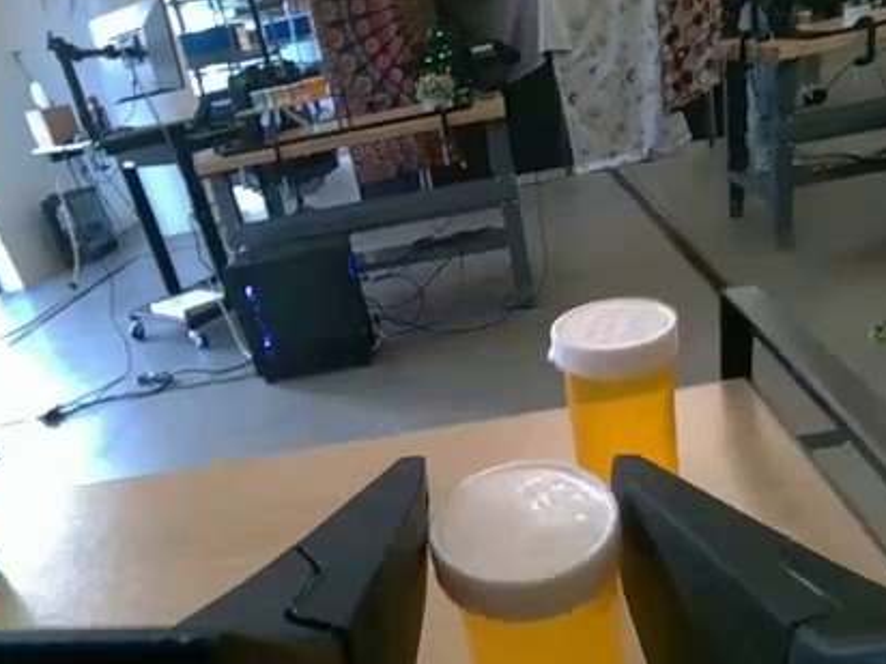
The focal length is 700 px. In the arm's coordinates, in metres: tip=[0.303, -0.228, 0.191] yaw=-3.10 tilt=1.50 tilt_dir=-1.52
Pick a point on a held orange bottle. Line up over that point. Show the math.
Held orange bottle: pixel (521, 600)
Going straight down, the gripper lands at: (532, 482)
Error right in the picture ≈ -0.004 m
Error up in the picture ≈ -0.022 m
Picture right, in the arm's axes = (cos(yaw), sin(yaw)) = (cos(-3.10), sin(-3.10)) = (-0.999, -0.042)
Picture up, in the arm's axes = (-sin(yaw), cos(yaw)) = (0.042, -0.999)
Move = error right × picture right + error up × picture up = -0.004 × (-0.999, -0.042) + (-0.022) × (0.042, -0.999) = (0.003, 0.022) m
Goal = tip + move = (0.303, -0.228) + (0.003, 0.022) = (0.306, -0.206) m
Distance to move = √(0.003² + 0.022²) = 0.022 m
Lined up before the move (within 0.02 m)? 0.022 ≥ 0.02, so no
